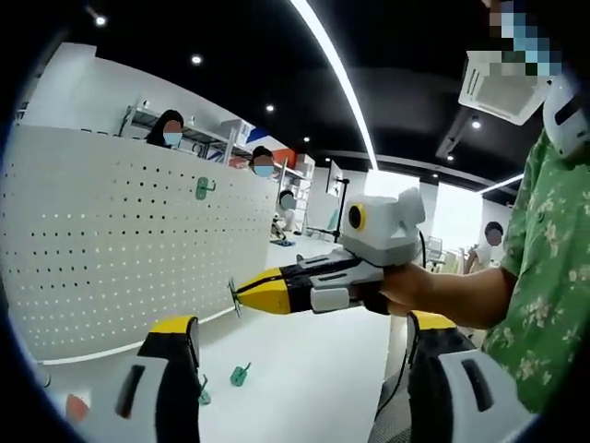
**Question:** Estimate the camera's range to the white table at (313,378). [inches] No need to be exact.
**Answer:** 11 in

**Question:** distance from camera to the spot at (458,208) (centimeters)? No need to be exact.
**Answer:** 432 cm

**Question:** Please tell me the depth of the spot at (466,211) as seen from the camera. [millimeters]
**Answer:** 4187 mm

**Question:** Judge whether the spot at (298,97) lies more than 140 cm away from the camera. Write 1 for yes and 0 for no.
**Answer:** 1

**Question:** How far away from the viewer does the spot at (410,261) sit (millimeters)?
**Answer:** 172 mm

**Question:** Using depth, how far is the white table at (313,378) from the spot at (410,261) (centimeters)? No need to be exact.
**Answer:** 30 cm

